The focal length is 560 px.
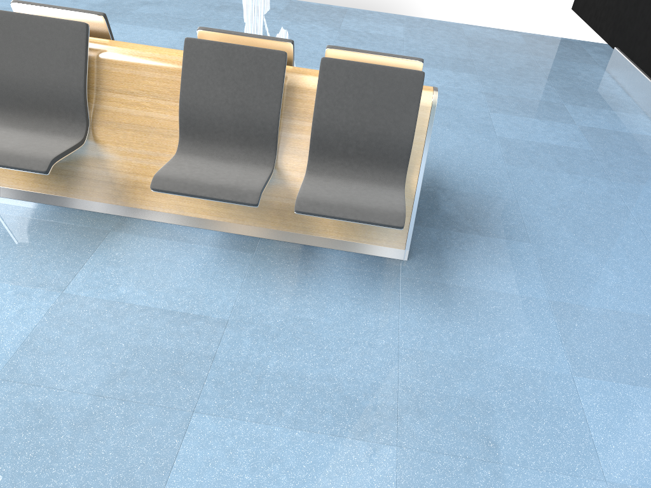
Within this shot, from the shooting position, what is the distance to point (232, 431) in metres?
1.98

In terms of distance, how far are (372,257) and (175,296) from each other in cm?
101

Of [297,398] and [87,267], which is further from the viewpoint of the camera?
[87,267]

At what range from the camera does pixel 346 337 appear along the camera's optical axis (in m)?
2.41

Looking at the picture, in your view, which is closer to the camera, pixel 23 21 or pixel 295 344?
pixel 295 344

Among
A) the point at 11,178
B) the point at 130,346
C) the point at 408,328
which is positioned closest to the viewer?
the point at 130,346

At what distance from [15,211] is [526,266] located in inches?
105

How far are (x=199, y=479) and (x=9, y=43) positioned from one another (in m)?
2.25

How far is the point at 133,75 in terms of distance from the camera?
2.78 meters

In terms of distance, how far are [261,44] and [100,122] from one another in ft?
2.97

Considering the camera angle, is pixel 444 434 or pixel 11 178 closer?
pixel 444 434

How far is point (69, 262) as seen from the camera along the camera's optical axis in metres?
2.62

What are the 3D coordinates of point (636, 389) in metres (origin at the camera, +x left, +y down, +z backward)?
(-1.30, 0.61, -2.35)

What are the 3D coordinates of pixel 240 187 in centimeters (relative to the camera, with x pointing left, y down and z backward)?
(38, -25, -253)

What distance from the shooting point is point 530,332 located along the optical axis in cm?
257

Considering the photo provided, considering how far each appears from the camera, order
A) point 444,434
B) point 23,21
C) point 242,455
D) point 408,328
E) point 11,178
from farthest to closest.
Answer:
point 11,178 → point 23,21 → point 408,328 → point 444,434 → point 242,455

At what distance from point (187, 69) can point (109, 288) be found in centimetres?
109

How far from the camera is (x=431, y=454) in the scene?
1987mm

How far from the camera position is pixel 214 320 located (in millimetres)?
2414

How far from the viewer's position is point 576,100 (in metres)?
5.26

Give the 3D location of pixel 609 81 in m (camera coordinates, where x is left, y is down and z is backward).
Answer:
(-2.96, -1.70, -5.89)

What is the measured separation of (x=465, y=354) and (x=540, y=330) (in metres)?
0.43

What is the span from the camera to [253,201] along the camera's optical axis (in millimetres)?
2495
